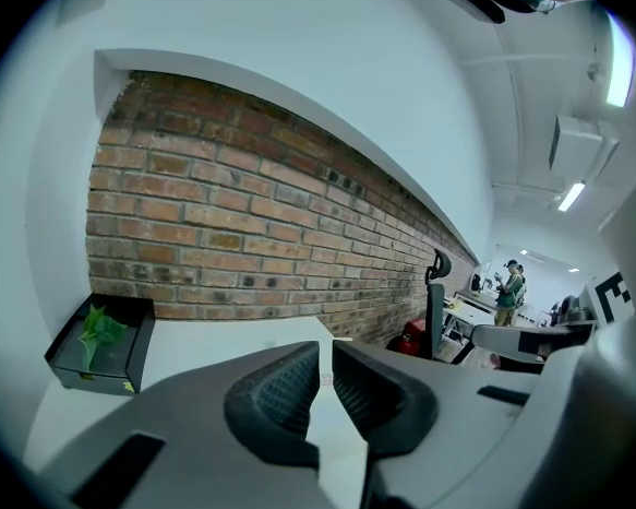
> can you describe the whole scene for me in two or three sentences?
a gripper with dark, textured fingers is held over a white surface in front of a brick wall set into a white wall. on the left there's a black open box with something green and leafy inside. further back on the right, a person in a cap stands in a bright room with desks and ceiling lights.
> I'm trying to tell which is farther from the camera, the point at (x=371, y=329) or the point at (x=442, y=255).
point at (x=371, y=329)
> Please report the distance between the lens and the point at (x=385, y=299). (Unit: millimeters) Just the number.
1053
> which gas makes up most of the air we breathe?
nitrogen
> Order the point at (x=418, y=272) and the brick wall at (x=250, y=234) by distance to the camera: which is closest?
brick wall at (x=250, y=234)
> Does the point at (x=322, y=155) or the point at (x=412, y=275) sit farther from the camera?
point at (x=412, y=275)
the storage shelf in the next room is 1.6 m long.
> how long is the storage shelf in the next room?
the storage shelf is 1.6 m long.
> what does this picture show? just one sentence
it's a wide-angle view past a gripper's dark fingers, showing a white surface, a black box with a green leafy item, a brick wall and a bright room behind.
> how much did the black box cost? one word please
unknown
